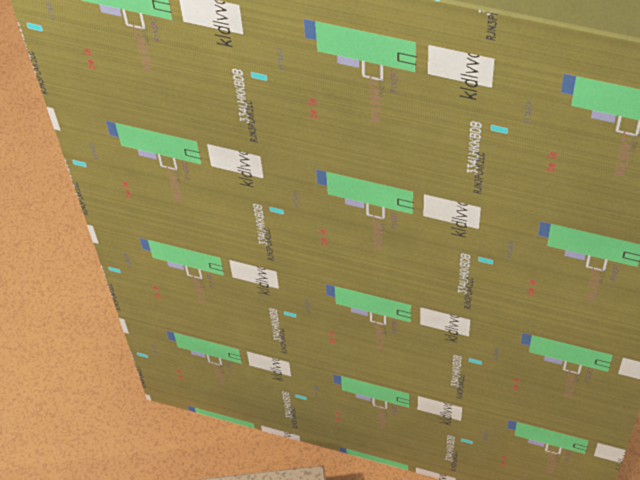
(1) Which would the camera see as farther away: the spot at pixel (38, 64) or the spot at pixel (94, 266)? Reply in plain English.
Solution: Looks like the spot at pixel (94, 266).
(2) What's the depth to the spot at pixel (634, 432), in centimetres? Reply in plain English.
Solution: Somewhere near 60.5 centimetres.
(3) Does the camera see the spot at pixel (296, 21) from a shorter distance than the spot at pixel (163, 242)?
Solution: Yes.
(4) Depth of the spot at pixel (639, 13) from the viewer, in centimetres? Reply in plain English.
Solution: Estimated at 34.1 centimetres.
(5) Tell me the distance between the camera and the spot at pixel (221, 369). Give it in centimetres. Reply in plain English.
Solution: That's 57.1 centimetres.
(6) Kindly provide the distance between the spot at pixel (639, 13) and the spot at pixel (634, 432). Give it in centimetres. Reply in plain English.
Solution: I'd say 30.2 centimetres.
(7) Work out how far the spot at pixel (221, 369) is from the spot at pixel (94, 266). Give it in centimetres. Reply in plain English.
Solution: It comes to 11.8 centimetres.
